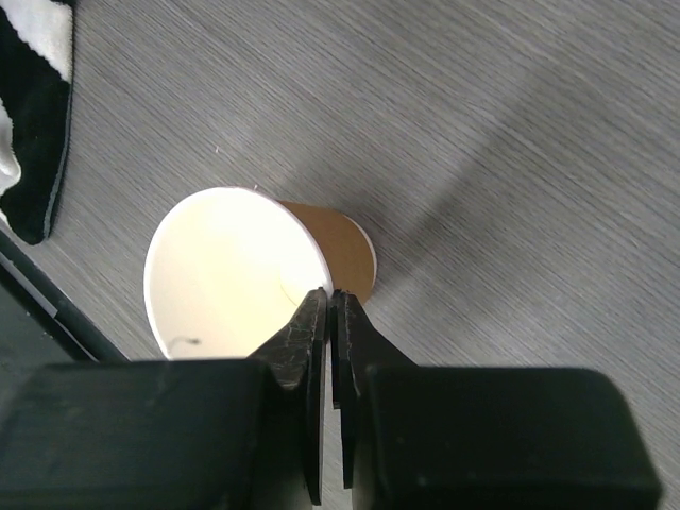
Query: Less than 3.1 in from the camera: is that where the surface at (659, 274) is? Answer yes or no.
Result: No.
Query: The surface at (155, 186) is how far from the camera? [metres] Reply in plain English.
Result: Looking through the camera, the surface at (155, 186) is about 0.276 m away.
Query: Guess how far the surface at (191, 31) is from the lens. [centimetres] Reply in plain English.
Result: The surface at (191, 31) sits 24.9 cm from the camera.
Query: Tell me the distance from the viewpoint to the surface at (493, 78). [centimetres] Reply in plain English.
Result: From the viewpoint of this photo, the surface at (493, 78) is 20.1 cm away.
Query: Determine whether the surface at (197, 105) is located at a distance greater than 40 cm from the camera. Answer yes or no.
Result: No.
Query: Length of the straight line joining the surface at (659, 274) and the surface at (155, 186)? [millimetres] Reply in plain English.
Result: Measured in 3D, the distance from the surface at (659, 274) to the surface at (155, 186) is 290 mm.
